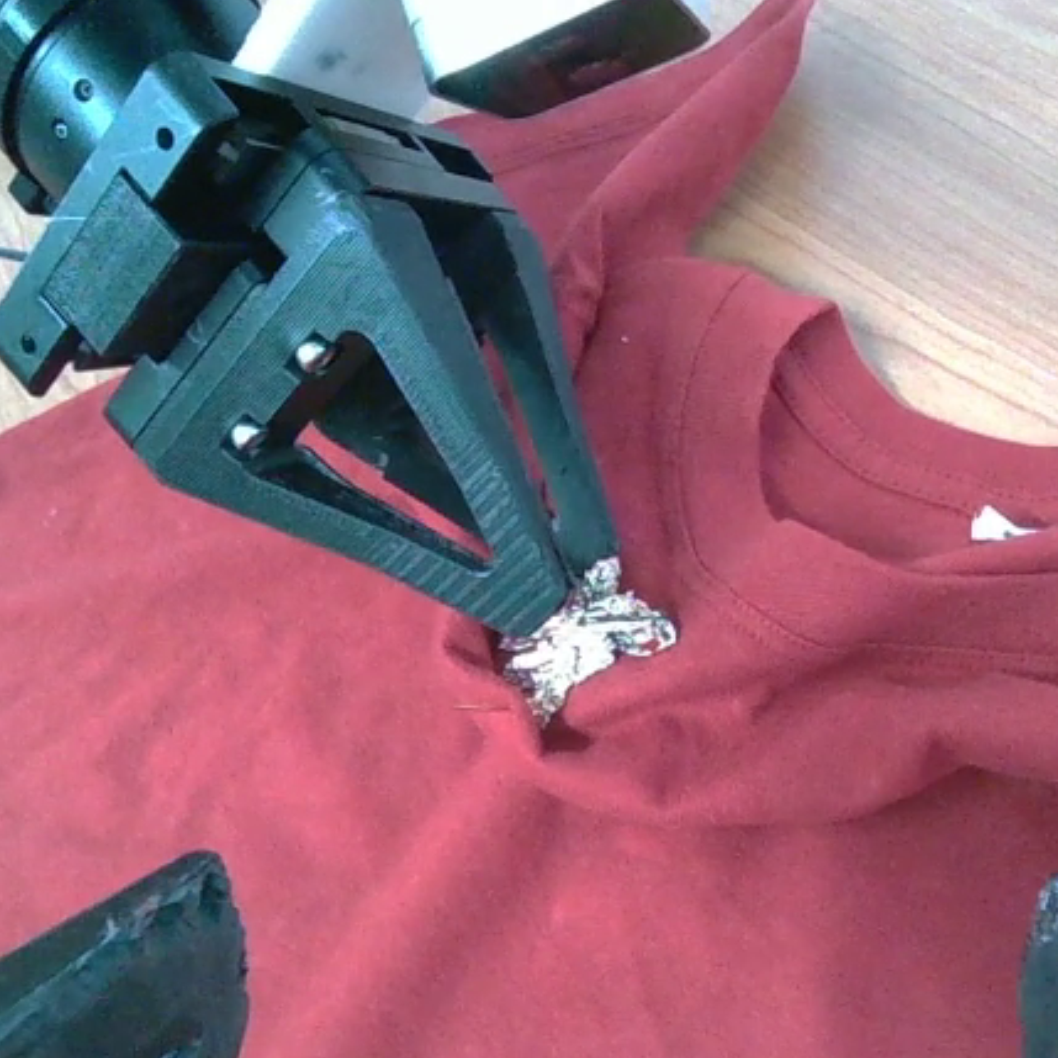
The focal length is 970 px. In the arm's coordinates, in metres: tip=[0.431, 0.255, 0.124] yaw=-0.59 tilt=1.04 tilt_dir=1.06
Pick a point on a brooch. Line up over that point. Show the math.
Brooch: at (585, 639)
Where the gripper would land: (712, 1029)
Offset right in the picture ≈ -0.021 m
Offset up in the picture ≈ 0.073 m
Picture right, in the arm's axes = (cos(yaw), sin(yaw)) = (cos(-0.59), sin(-0.59)) = (0.831, -0.556)
Picture up, in the arm's axes = (-sin(yaw), cos(yaw)) = (0.556, 0.831)
Move = offset right · picture right + offset up · picture up = -0.021 · (0.831, -0.556) + 0.073 · (0.556, 0.831) = (0.023, 0.072) m
New position = tip + move = (0.431, 0.255) + (0.023, 0.072) = (0.454, 0.327) m
Length of the move = √(0.023² + 0.072²) = 0.076 m
Lined up before moving (within 0.02 m)? 0.076 ≥ 0.02, so no
